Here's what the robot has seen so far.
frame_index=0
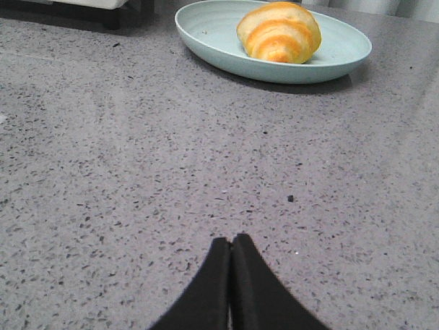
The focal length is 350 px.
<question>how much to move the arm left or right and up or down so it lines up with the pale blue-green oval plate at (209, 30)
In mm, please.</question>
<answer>left 24 millimeters, up 74 millimeters</answer>
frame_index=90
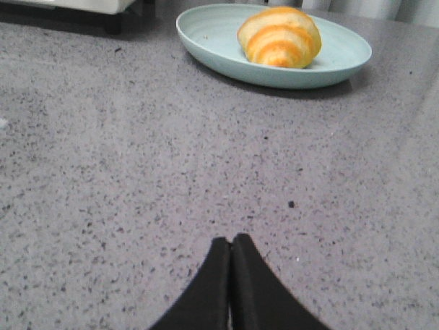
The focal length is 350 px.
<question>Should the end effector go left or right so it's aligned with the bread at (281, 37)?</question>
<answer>right</answer>
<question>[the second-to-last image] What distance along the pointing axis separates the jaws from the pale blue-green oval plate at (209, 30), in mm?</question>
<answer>335 millimeters</answer>
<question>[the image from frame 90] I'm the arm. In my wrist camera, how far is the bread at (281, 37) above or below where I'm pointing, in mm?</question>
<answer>up 66 millimeters</answer>
